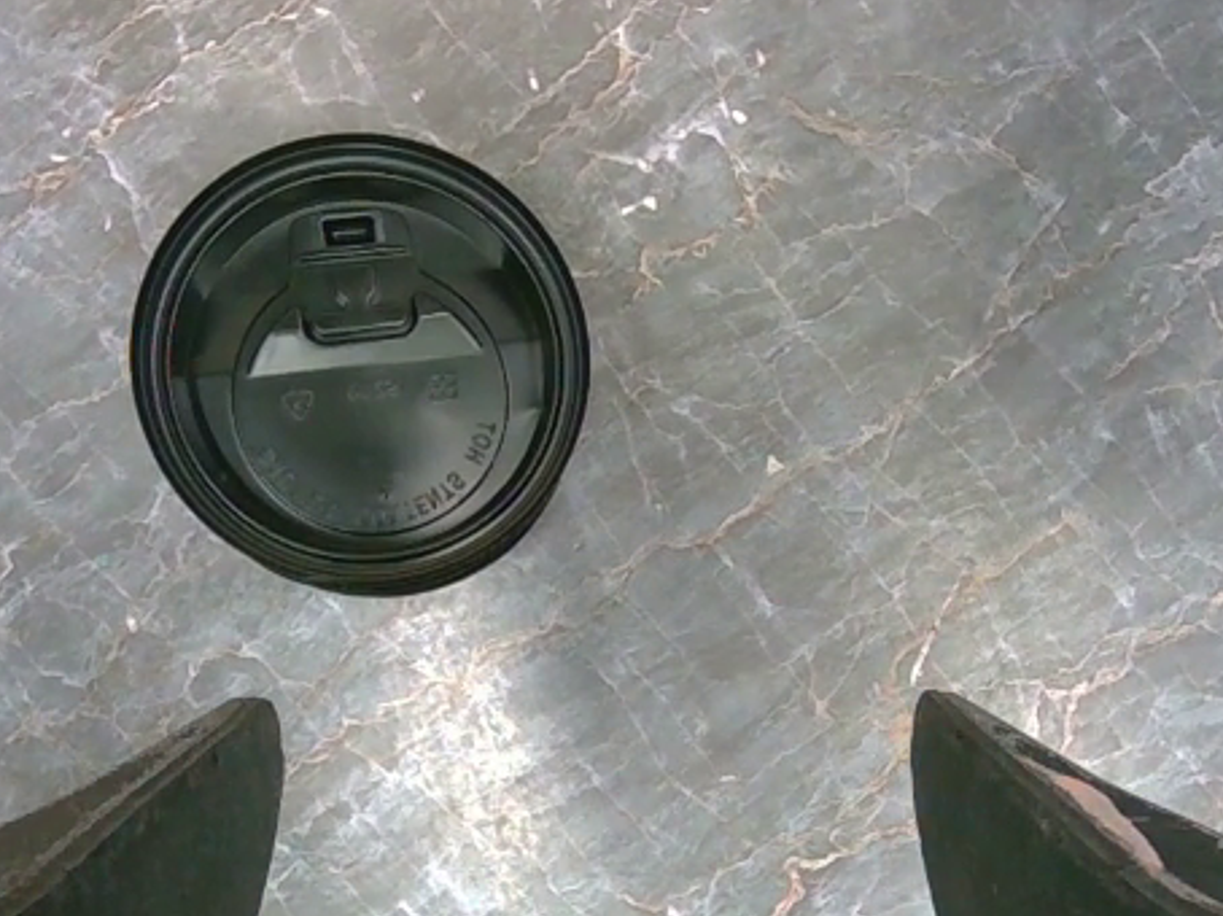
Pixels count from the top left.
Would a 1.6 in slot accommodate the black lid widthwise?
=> No.
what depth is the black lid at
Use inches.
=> About 9.8 in.
